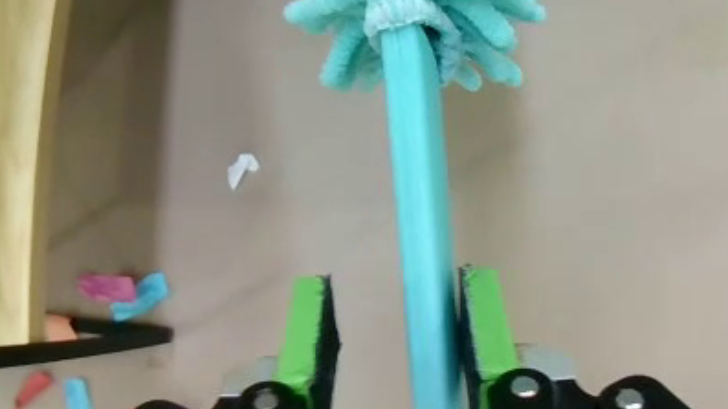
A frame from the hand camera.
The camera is 16.8 inches above the table.
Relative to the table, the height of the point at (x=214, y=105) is 0.0 inches.
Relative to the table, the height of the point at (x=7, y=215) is 6.4 inches.
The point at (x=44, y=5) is 6.4 inches above the table.
